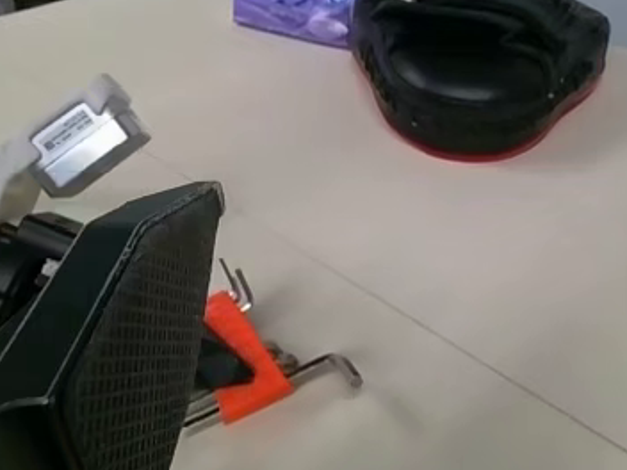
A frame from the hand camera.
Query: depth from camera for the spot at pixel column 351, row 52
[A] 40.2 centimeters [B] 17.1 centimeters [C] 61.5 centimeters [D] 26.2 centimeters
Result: C
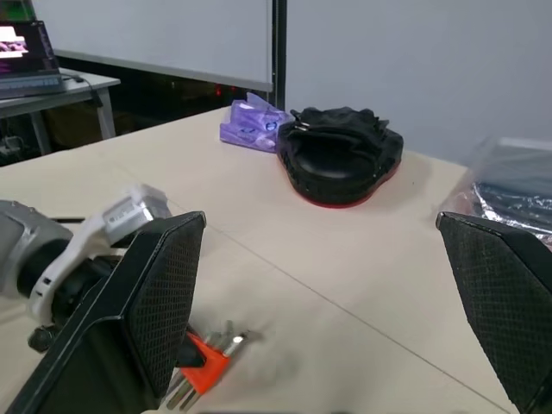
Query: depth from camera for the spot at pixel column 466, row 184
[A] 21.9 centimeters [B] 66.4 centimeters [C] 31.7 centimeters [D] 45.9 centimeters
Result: D
